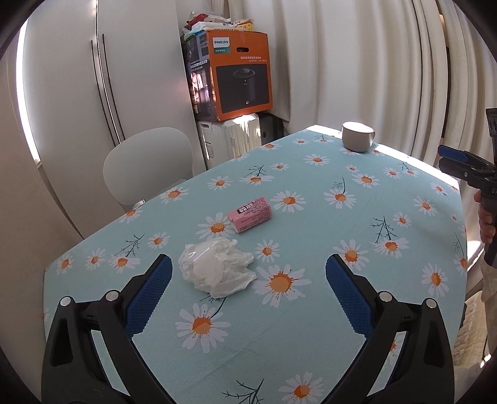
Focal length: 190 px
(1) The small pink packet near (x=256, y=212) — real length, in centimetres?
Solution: about 6.3 centimetres
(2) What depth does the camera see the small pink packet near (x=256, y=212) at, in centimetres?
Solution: about 28.6 centimetres
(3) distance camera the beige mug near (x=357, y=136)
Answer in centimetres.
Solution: about 44.5 centimetres
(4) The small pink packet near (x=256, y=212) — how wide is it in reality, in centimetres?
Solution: about 3.4 centimetres
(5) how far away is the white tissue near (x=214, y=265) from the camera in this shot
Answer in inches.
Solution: about 7.9 inches
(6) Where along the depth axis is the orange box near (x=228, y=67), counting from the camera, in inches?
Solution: about 32.8 inches
